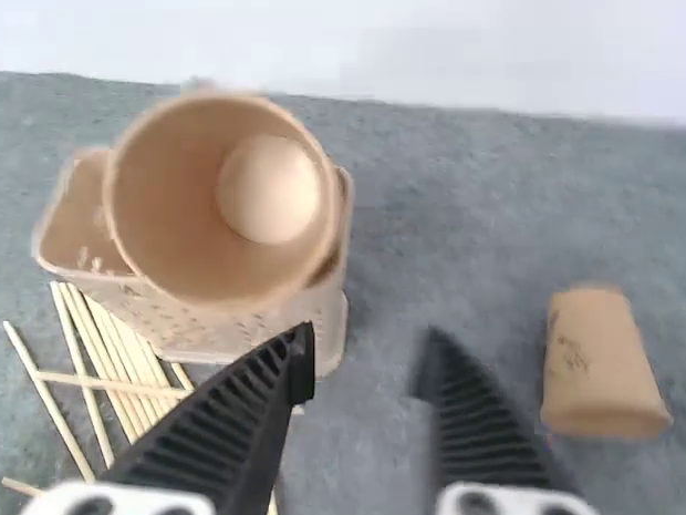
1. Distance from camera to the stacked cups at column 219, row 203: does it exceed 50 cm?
no
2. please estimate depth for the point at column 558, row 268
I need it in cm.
It's 40.1 cm away.
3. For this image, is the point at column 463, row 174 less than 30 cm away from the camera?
no
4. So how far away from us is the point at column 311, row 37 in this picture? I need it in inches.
The point at column 311, row 37 sits about 18.1 in away.
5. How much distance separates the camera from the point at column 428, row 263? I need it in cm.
40.5 cm or so.
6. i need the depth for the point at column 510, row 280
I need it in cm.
About 39.7 cm.
